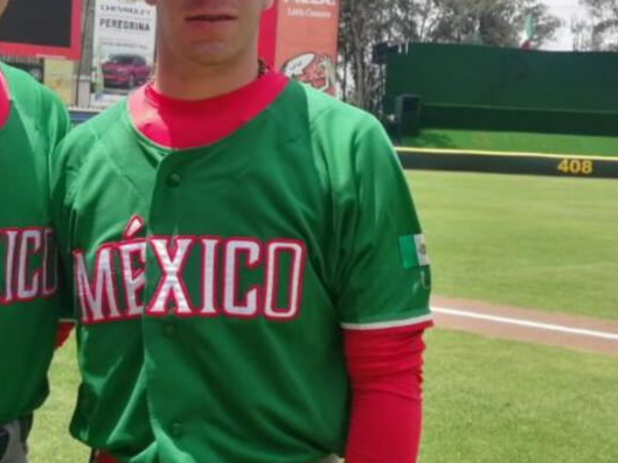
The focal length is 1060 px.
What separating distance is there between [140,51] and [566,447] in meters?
40.9

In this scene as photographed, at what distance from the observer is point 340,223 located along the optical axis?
7.03 ft

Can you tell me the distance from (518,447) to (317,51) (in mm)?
39824

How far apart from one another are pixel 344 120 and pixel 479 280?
9.72 metres

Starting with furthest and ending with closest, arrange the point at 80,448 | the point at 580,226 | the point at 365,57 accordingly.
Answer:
the point at 365,57 → the point at 580,226 → the point at 80,448

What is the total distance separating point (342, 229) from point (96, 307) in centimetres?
54

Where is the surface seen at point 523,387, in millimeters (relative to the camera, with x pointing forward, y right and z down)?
(7161, 1356, 998)

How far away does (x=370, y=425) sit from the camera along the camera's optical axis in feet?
7.01

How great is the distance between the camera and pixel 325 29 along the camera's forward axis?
44.5 metres

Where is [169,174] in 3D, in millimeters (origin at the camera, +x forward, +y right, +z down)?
(2160, -284, -117)

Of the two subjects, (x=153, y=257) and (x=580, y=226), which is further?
(x=580, y=226)

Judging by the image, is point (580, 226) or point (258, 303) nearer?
point (258, 303)

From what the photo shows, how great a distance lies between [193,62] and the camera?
2194 millimetres

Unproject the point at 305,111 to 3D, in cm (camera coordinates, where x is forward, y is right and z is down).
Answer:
(224, -1, -25)

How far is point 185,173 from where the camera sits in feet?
7.10

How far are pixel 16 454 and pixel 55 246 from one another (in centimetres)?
48

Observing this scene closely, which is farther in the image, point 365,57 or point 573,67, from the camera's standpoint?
point 365,57

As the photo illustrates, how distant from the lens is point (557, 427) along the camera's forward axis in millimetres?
6258

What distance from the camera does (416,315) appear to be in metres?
2.15

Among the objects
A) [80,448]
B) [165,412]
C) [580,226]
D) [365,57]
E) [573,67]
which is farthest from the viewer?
[365,57]

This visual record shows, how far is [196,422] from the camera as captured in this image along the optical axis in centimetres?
212

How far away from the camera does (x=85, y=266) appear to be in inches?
87.4

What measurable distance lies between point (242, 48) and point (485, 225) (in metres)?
16.1
